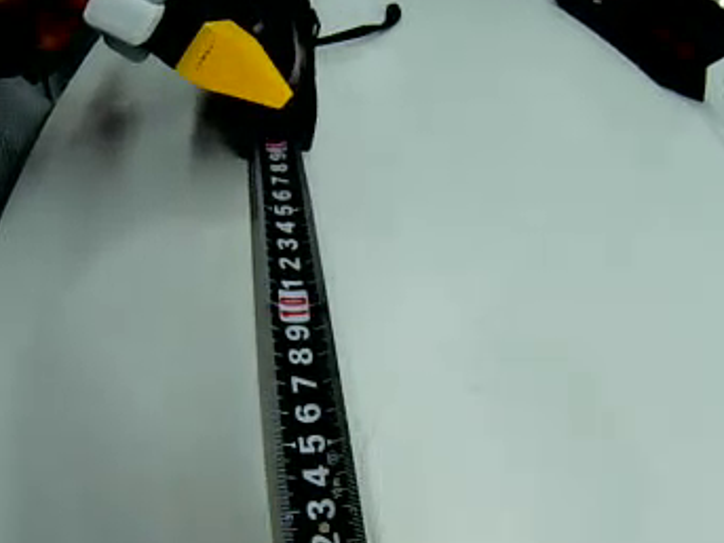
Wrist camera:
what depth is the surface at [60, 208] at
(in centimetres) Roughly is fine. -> Approximately 20 cm.
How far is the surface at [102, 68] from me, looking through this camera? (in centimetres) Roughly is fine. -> 31 cm or so.
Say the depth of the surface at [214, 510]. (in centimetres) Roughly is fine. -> Approximately 12 cm.
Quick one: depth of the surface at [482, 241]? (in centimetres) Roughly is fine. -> Around 19 cm.
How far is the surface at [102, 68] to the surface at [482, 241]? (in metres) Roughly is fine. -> Best guess: 0.34 m.
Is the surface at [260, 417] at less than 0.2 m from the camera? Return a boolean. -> True
